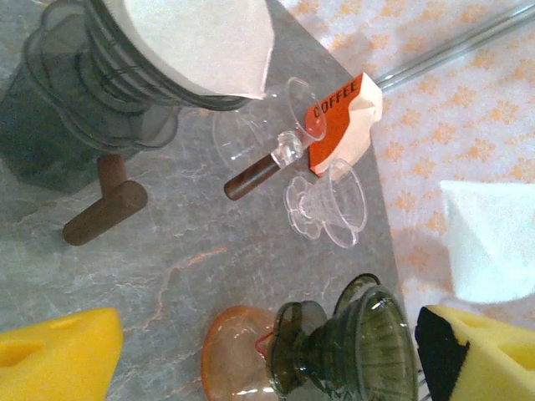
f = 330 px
[request] After a horizontal flip of this photo, the gripper would be on which side of the dark green dripper: left or right?
[reply] right
[request] Tracing a straight line with your finger from the dark brown tube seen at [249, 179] toward the dark green dripper, do you move right or left?
[reply] right
[request] Moving the dark green dripper and the dark brown tube only sideways so that one eclipses the other as seen from the camera, which gets eclipsed, the dark brown tube or the dark green dripper?
[reply] the dark brown tube
